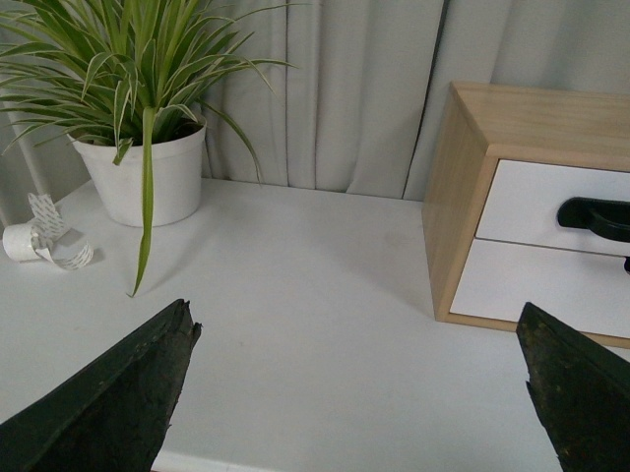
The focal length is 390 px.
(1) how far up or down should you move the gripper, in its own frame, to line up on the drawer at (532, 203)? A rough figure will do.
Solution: down: 7 cm
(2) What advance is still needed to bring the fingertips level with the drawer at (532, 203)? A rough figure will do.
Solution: 24 cm
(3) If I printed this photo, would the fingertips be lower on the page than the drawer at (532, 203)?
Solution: yes
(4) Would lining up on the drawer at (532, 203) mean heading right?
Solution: yes
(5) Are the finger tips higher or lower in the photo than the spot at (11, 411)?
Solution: higher
